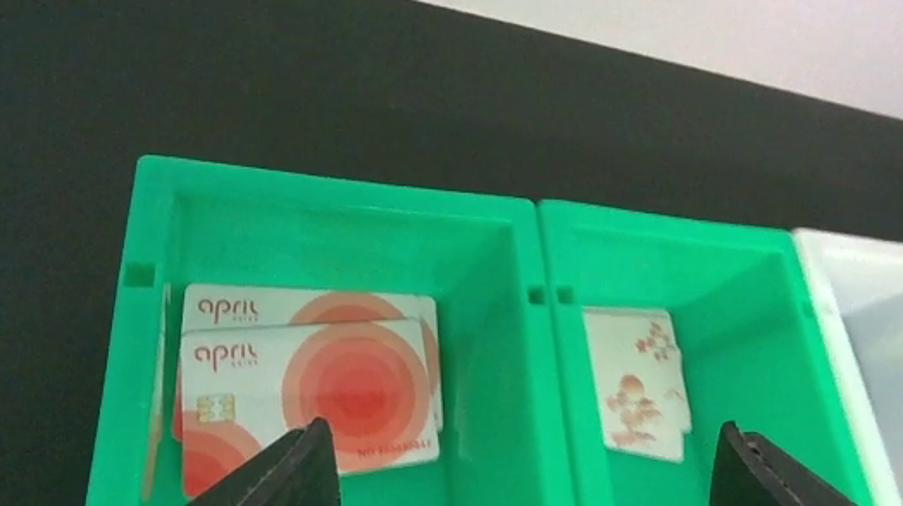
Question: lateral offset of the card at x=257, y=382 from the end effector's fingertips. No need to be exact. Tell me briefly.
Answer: That's 9 centimetres left.

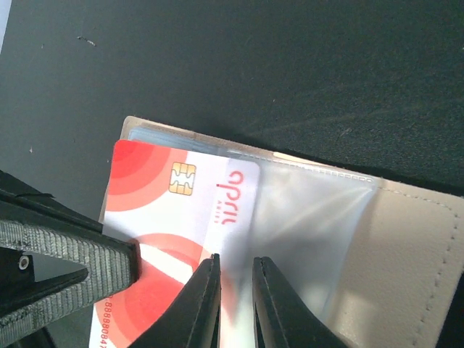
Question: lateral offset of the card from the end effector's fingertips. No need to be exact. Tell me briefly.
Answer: That's 2 centimetres left.

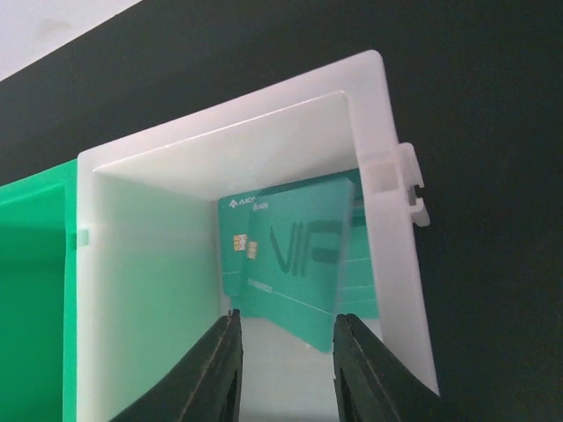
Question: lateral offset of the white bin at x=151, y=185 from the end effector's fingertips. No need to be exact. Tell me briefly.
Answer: That's 6 centimetres left.

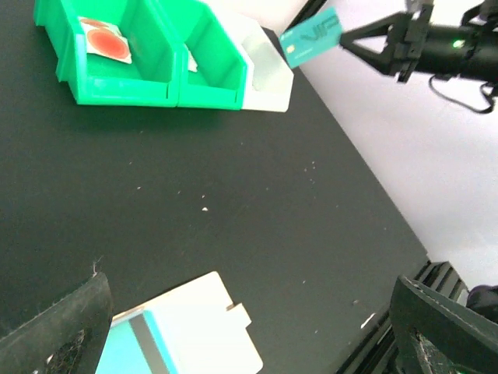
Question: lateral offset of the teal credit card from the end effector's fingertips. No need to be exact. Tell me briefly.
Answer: That's 8 centimetres right.

